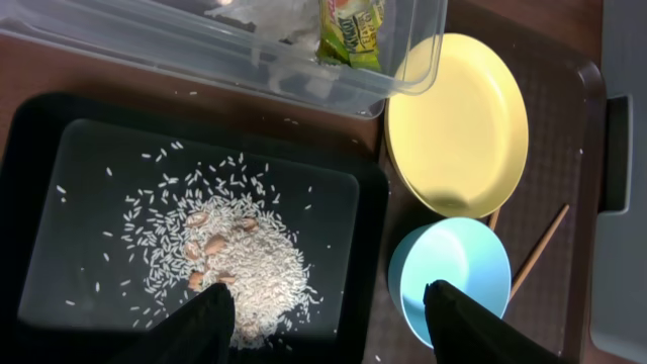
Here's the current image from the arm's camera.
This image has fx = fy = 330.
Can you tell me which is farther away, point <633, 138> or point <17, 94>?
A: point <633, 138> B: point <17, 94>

A

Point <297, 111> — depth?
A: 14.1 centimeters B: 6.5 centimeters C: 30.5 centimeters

C

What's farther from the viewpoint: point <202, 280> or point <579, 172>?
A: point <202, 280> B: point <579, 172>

B

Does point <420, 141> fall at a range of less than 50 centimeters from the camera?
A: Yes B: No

A

